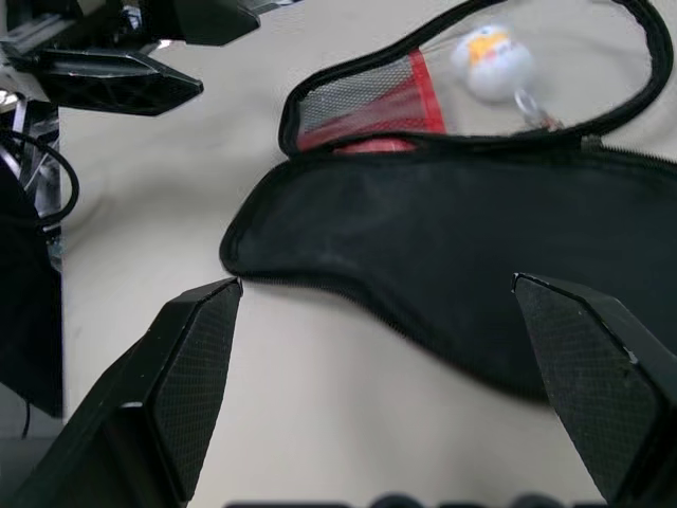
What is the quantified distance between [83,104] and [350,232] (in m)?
0.152

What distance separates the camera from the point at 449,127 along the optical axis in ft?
0.984

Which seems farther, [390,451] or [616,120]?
[616,120]

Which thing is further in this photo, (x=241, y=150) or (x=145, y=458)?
(x=241, y=150)

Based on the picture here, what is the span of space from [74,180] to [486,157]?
307 mm

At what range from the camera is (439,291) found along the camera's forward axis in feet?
0.668

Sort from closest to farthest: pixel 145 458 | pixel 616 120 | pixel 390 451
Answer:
pixel 145 458
pixel 390 451
pixel 616 120

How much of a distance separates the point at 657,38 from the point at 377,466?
11.95 inches

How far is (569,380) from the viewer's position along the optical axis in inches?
3.15

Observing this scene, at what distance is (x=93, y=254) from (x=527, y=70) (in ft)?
1.072

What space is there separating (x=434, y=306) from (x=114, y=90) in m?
0.182

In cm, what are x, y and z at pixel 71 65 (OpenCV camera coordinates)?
(-11.8, -8.5, 18.5)

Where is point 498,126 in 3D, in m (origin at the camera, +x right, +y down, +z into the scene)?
(0.117, -0.090, 0.294)

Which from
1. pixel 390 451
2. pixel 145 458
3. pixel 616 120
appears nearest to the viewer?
pixel 145 458

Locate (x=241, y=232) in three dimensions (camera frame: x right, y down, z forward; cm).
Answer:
(-5.7, -1.3, 25.7)

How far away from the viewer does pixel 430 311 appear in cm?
19.6

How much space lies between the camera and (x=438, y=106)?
0.285m

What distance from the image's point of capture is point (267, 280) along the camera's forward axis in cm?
23.1

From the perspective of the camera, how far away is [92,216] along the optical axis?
306 mm

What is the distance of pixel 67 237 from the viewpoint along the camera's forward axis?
294 mm

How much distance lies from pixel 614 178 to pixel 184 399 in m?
0.256

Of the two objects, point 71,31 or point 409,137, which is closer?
point 71,31

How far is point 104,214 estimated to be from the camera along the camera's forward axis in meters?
0.305
